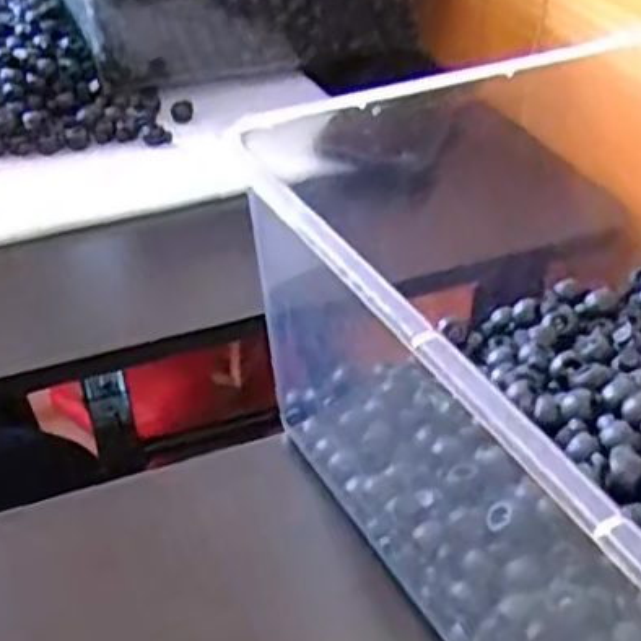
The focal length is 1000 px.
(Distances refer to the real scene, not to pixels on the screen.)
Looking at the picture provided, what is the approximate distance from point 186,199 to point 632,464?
13.65 inches

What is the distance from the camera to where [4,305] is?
0.581 metres

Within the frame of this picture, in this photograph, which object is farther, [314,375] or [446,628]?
[314,375]

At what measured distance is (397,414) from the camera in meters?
0.447

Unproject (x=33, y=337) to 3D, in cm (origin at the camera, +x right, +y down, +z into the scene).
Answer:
(-17.1, 1.0, 58.7)

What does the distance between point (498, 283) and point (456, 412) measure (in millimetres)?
198

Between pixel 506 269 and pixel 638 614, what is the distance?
0.314 metres

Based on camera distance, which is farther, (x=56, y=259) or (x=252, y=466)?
(x=56, y=259)

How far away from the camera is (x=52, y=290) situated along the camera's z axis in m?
0.593

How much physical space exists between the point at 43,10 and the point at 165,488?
44.6 centimetres

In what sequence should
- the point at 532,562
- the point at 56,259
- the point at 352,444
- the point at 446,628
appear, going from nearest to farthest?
the point at 532,562
the point at 446,628
the point at 352,444
the point at 56,259

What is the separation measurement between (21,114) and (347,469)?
0.370 meters

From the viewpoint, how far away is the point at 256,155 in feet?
2.045

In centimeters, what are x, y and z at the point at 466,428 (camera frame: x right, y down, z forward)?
(6.0, 4.5, 42.0)

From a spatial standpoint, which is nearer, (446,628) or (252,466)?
(446,628)

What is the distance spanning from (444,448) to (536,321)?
11.0 cm

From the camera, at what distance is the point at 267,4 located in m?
0.725

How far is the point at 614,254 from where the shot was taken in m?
0.603

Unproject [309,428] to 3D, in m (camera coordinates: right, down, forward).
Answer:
(-0.005, 0.048, 0.450)

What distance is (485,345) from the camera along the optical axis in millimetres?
492

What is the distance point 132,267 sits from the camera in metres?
0.610

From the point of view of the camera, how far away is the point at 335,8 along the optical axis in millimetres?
756

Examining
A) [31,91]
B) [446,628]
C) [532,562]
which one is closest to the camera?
[532,562]
